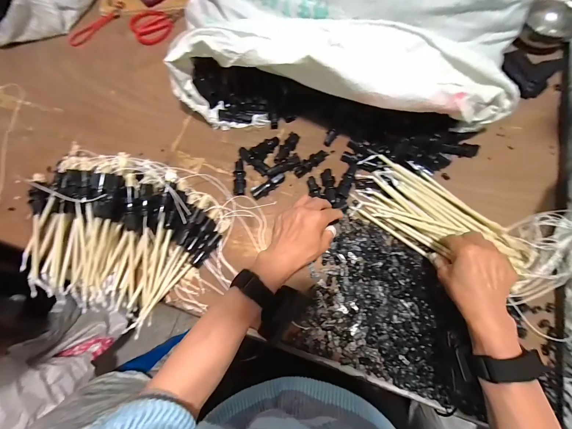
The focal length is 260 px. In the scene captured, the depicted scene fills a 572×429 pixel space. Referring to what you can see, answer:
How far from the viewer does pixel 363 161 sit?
463 millimetres

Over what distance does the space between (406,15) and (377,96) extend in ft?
0.415

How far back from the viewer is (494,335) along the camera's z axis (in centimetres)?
28.2

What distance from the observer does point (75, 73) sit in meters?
0.532

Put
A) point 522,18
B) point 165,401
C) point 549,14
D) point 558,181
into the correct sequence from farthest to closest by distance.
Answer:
point 549,14
point 558,181
point 522,18
point 165,401

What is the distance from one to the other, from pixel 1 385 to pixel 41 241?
1.466 ft

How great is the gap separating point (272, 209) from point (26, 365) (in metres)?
0.723

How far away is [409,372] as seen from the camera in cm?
36.5

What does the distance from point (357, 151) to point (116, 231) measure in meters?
0.434

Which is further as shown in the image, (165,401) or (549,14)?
(549,14)

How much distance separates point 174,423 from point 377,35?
506 millimetres

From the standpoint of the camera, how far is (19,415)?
59.4cm

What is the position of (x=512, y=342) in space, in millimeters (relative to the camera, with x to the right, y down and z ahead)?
(247, 140, 282)

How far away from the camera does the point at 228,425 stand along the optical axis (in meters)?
0.342

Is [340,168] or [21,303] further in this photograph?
[21,303]

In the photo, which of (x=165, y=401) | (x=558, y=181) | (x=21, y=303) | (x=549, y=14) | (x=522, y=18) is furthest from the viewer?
(x=21, y=303)

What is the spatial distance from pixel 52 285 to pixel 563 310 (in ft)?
2.538

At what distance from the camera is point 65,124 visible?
0.508 m

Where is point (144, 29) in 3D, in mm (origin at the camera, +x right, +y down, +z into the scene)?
(-307, -401, 563)

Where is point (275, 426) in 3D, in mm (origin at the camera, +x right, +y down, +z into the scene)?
(-10, 195, 239)

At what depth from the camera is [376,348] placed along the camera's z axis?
380mm

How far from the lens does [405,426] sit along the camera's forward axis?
2.272 ft

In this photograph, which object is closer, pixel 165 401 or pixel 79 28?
pixel 165 401
